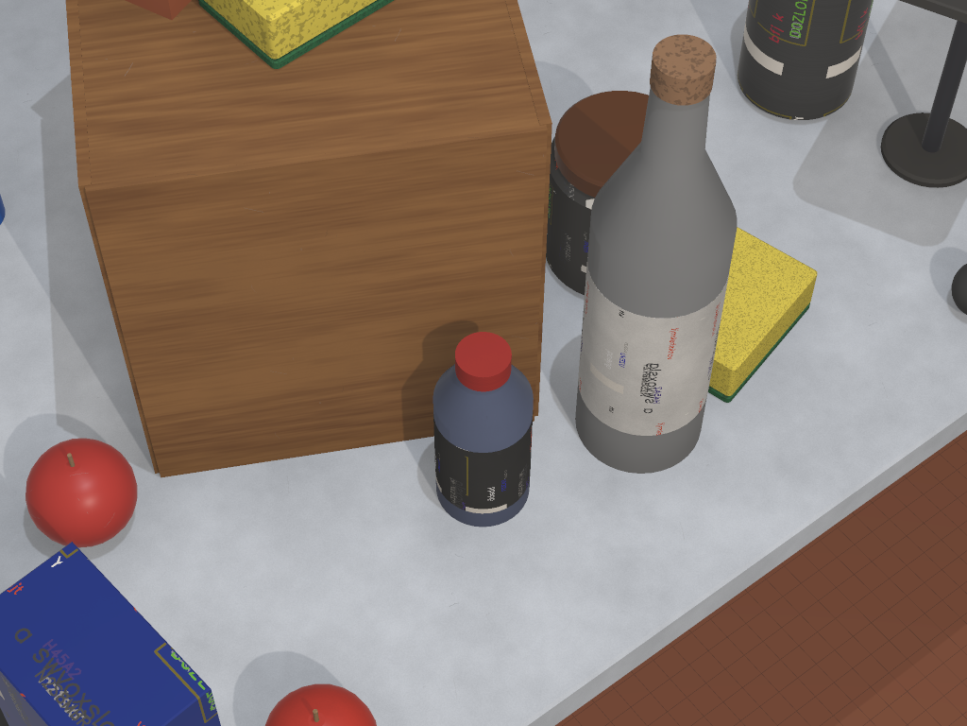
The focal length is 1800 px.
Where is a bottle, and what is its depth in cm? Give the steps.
Location: (656, 277)
Edges: (589, 247), (730, 260)
Apparent size = sqrt((730 - 589)**2 + (260 - 247)**2) = 142 px
Physical size ~ 7.3 cm
Distance = focal length * physical size / apparent size = 1800 * 7.3 / 142 = 92.5 cm
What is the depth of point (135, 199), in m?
0.868
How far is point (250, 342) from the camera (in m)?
0.973
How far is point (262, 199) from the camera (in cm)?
88.4
